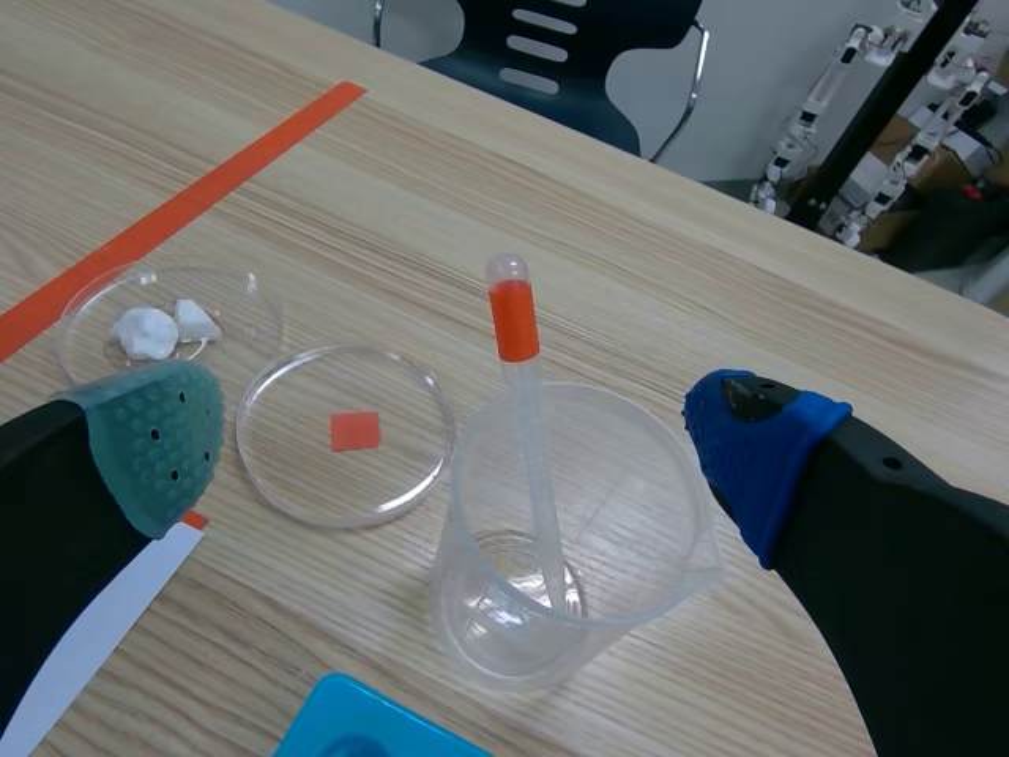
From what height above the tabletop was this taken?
The camera is at 24.4 centimeters.

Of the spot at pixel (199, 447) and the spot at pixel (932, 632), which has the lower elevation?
It's the spot at pixel (199, 447).

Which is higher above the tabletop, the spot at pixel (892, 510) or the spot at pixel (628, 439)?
The spot at pixel (892, 510) is higher.

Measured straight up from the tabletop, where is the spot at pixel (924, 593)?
It's 18.7 centimeters up.

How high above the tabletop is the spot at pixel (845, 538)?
It's 17.9 centimeters up.

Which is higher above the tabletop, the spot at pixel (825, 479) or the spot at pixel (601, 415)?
It's the spot at pixel (825, 479).

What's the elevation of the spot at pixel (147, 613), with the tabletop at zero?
Its height is 0.0 centimeters.

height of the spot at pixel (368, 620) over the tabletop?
Its height is 0.0 centimeters.

